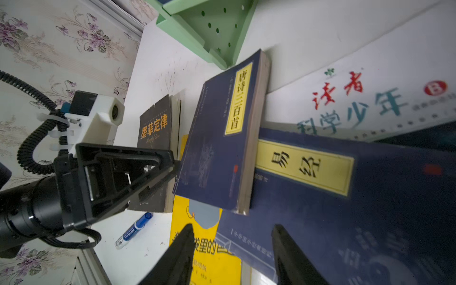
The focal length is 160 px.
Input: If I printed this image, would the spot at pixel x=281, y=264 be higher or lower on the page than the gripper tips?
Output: Lower
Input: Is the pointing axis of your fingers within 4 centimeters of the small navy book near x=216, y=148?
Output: Yes
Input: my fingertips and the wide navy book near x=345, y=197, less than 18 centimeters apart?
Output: Yes
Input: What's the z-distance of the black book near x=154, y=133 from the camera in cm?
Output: 35.1 centimeters
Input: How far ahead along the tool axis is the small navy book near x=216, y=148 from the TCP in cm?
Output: 11.6 centimeters
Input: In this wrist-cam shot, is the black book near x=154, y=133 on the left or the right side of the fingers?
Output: Left
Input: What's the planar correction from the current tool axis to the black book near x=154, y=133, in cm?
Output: Left by 16.5 centimeters, down by 5.6 centimeters
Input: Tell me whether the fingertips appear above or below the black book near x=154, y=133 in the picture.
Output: Below
